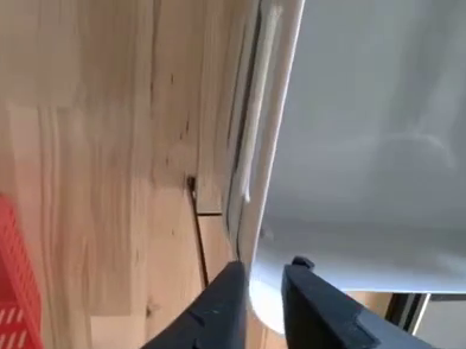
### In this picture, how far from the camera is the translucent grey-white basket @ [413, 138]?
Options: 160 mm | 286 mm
286 mm

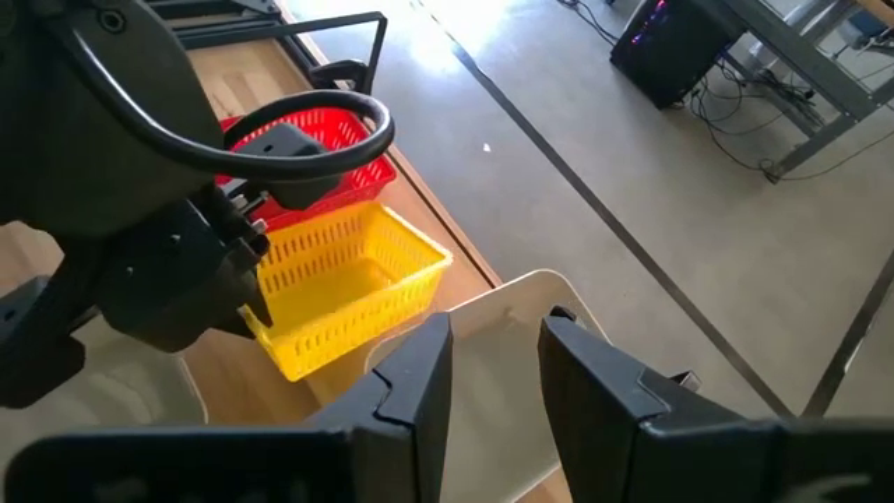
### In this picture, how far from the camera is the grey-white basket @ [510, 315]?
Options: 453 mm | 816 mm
453 mm

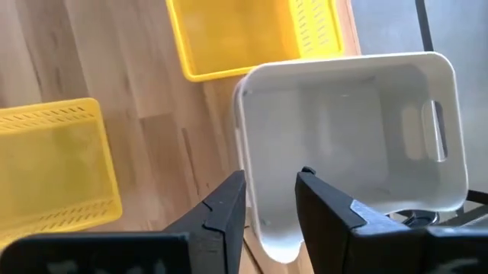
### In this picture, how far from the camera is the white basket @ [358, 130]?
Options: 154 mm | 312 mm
312 mm

